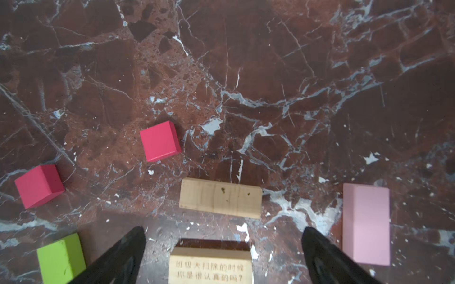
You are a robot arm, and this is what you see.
Using top-left origin pixel coordinates, which of the red cube at (160,140) or the pale pink bar at (365,199) has the maximum vertical coordinate? the pale pink bar
If the pale pink bar at (365,199) is handed over to where the red cube at (160,140) sits, which way does it travel in the image, right or left? left
Printing this photo line by line beginning at the top, would the pale pink bar at (365,199) start printing earlier than the red cube at (160,140)? no
